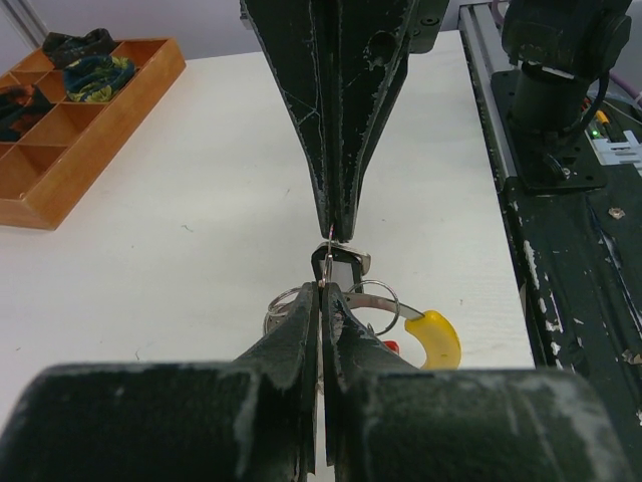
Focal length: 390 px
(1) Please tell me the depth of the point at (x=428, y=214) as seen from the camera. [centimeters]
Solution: 36.5
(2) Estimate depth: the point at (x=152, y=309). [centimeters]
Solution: 34.6
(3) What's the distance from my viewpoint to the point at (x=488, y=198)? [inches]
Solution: 14.4
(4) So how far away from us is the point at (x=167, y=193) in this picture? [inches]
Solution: 17.4
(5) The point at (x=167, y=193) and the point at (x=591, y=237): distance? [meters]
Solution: 0.420
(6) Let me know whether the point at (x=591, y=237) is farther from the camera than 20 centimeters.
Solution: yep
